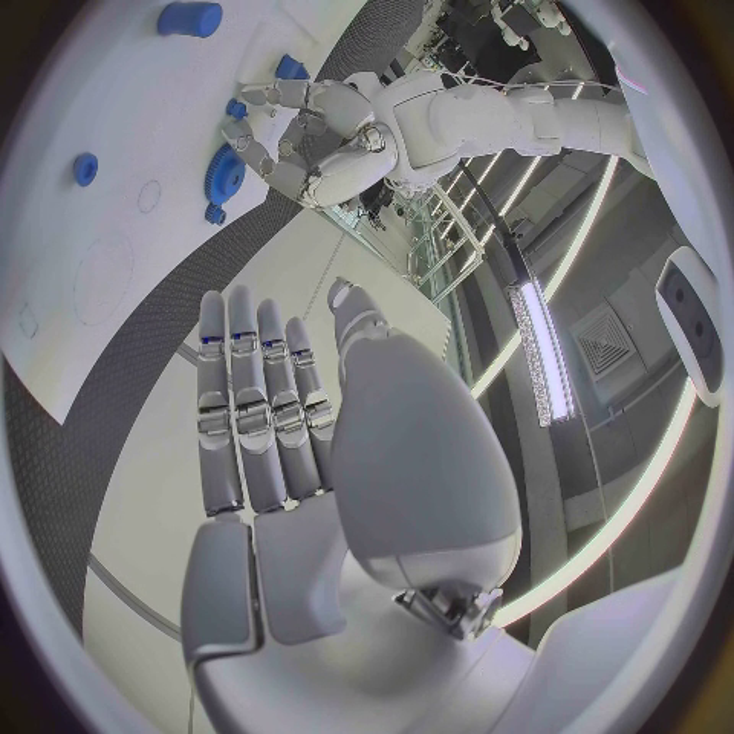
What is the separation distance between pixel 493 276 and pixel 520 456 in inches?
70.16

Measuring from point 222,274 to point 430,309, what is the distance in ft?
4.114

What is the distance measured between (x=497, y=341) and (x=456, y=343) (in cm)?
50.2

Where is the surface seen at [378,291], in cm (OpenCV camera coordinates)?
(11.0, -35.4, 118.6)

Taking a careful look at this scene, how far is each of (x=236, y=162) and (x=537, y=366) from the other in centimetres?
75.7

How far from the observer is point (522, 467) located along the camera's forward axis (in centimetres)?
151.8

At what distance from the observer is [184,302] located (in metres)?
0.228

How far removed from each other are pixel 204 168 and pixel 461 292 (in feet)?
9.925

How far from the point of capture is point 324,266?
3.524 ft

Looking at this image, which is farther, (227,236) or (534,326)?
(534,326)

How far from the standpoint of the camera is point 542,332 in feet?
1.570

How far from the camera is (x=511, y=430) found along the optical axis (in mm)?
1704

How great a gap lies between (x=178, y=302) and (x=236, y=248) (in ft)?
0.490

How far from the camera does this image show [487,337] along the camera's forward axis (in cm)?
218.6

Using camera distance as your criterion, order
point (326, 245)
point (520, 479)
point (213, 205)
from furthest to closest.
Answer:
1. point (520, 479)
2. point (326, 245)
3. point (213, 205)

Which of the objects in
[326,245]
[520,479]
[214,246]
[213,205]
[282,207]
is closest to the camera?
[213,205]

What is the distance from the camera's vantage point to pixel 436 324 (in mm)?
1341

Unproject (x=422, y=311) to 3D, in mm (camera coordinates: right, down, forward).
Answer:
(413, -288, 1298)

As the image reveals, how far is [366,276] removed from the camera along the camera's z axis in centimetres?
116.0

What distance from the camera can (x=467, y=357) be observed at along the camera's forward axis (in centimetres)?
217.8

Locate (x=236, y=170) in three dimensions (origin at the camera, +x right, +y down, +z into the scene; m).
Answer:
(-0.136, -0.172, 0.163)

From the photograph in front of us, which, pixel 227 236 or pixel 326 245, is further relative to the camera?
pixel 326 245
